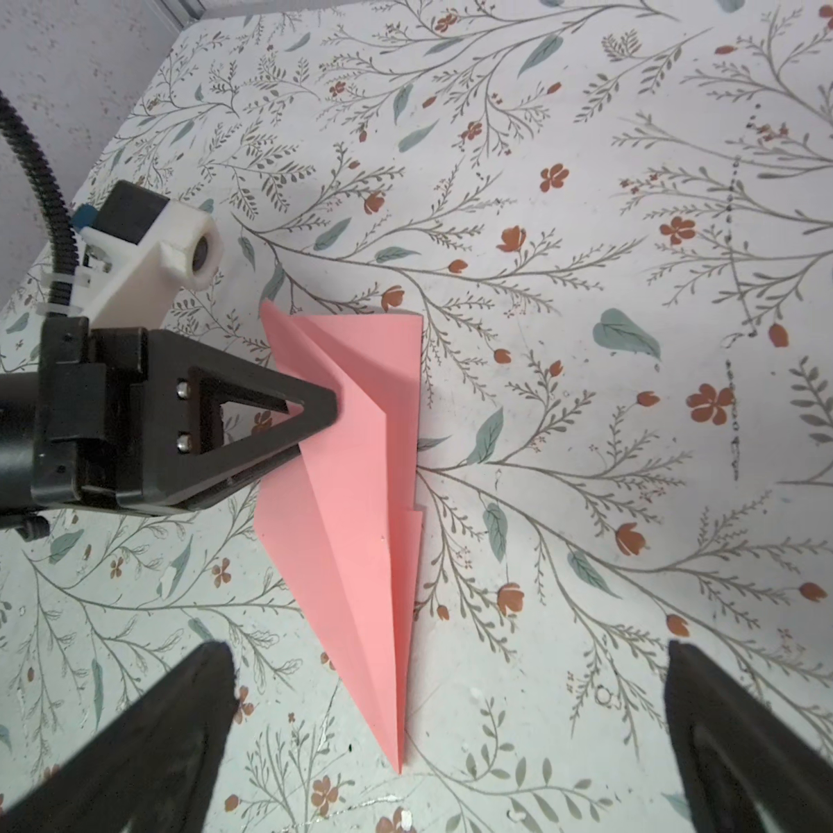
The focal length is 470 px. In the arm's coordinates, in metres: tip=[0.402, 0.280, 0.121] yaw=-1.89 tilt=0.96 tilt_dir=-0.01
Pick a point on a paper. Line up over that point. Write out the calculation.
Paper: at (336, 516)
Where the gripper would land: (551, 650)
Offset right in the picture ≈ -0.089 m
Offset up in the picture ≈ 0.053 m
Picture right, in the arm's axes = (cos(yaw), sin(yaw)) = (cos(-1.89), sin(-1.89)) = (-0.314, -0.949)
Picture up, in the arm's axes = (-sin(yaw), cos(yaw)) = (0.949, -0.314)
Move = offset right * picture right + offset up * picture up = -0.089 * (-0.314, -0.949) + 0.053 * (0.949, -0.314) = (0.078, 0.068) m
Target = tip + move = (0.402, 0.280) + (0.078, 0.068) = (0.480, 0.348) m
Distance to move = sqrt(0.078^2 + 0.068^2) = 0.103 m
Lined up to begin with (within 0.02 m)? 0.103 >= 0.02, so no
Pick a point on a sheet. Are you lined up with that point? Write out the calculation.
Sheet: at (743, 241)
Where the gripper would land: (551, 650)
Offset right in the picture ≈ 0.100 m
Offset up in the picture ≈ 0.151 m
Picture right, in the arm's axes = (cos(yaw), sin(yaw)) = (cos(-1.89), sin(-1.89)) = (-0.314, -0.949)
Picture up, in the arm's axes = (-sin(yaw), cos(yaw)) = (0.949, -0.314)
Move = offset right * picture right + offset up * picture up = 0.100 * (-0.314, -0.949) + 0.151 * (0.949, -0.314) = (0.112, -0.142) m
Target = tip + move = (0.402, 0.280) + (0.112, -0.142) = (0.514, 0.138) m
Distance to move = sqrt(0.112^2 + (-0.142)^2) = 0.181 m
Lined up (within 0.02 m)? 0.181 >= 0.02, so no
